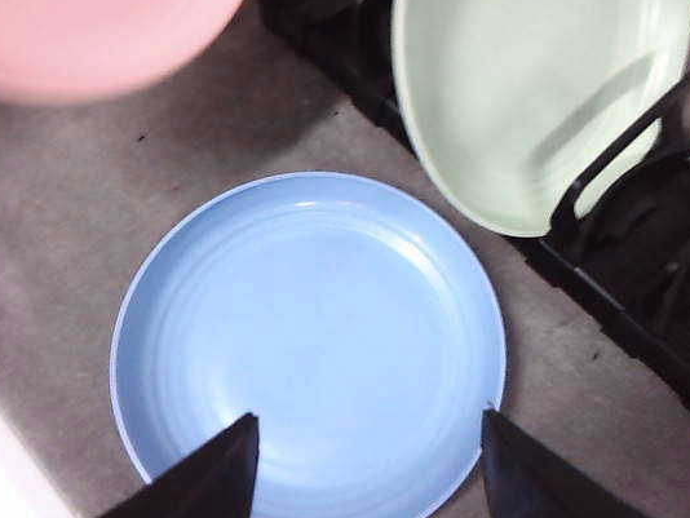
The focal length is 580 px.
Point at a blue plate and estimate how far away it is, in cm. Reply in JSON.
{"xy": [312, 357], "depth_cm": 31.7}
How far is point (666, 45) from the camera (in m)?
0.331
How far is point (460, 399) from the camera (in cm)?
30.2
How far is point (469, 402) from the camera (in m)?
0.299
